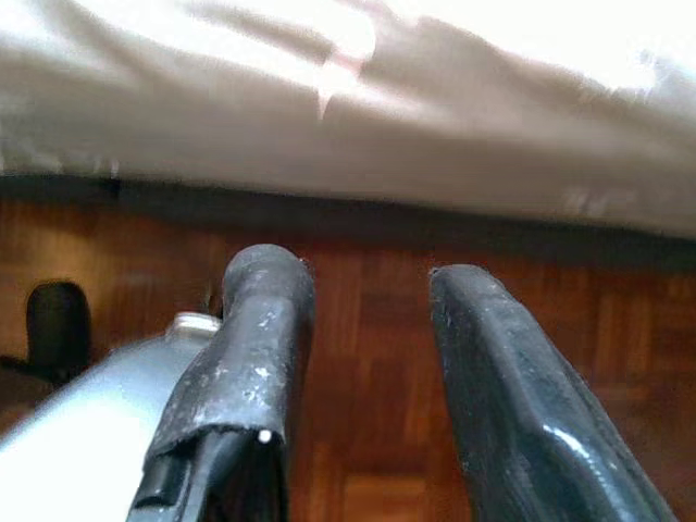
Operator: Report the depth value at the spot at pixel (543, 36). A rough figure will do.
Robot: About 28 cm.
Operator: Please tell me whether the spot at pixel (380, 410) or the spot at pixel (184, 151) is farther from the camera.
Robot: The spot at pixel (380, 410).
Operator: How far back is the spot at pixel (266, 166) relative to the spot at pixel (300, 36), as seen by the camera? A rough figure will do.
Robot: About 5 cm.
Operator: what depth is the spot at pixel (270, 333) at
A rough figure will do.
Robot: About 6 cm.
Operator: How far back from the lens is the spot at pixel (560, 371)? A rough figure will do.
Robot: About 6 cm.
